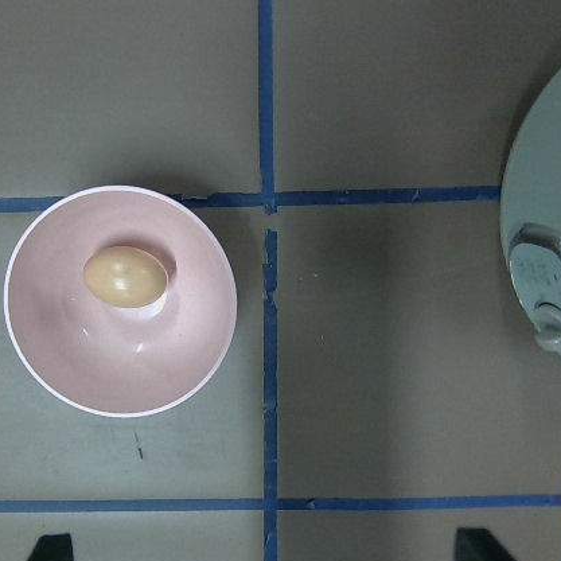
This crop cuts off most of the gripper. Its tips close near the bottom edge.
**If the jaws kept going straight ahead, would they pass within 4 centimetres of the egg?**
no

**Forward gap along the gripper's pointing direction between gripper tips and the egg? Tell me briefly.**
Estimated 26.6 centimetres.

